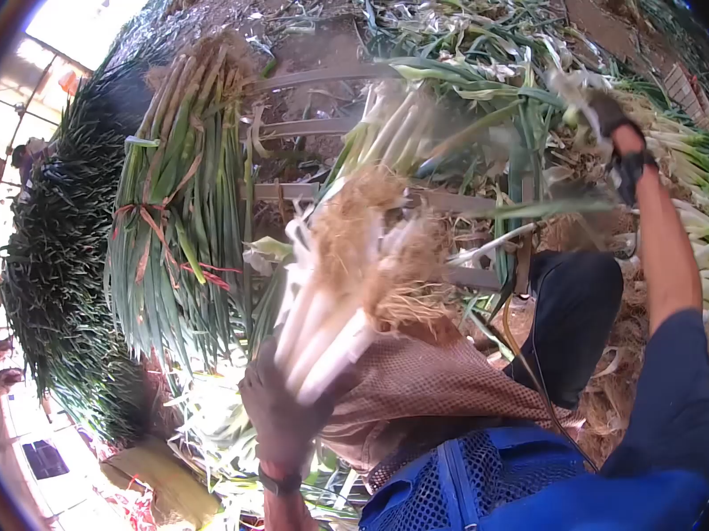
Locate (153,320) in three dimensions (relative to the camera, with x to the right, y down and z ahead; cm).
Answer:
(-53.1, 14.0, 55.8)

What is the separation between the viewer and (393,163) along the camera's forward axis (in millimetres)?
517

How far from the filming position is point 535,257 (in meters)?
0.567

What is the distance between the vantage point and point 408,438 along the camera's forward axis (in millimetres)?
342

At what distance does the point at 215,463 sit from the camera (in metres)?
0.876

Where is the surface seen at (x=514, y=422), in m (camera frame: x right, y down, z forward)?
(0.233, 0.233, 0.299)

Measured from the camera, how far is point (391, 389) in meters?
0.373

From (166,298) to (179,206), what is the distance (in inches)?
9.38

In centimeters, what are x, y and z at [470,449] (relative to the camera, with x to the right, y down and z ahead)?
(11.9, 19.3, 21.6)

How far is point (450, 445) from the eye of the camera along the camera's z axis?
0.737 feet

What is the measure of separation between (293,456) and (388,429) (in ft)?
0.485

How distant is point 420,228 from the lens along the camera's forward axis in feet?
0.831

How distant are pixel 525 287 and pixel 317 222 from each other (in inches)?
18.03

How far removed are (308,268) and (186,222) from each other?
50.2cm

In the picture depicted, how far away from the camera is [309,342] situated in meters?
0.280

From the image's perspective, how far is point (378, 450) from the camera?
0.349 meters

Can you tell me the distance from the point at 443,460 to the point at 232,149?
789 millimetres

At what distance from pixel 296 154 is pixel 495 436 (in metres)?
0.977
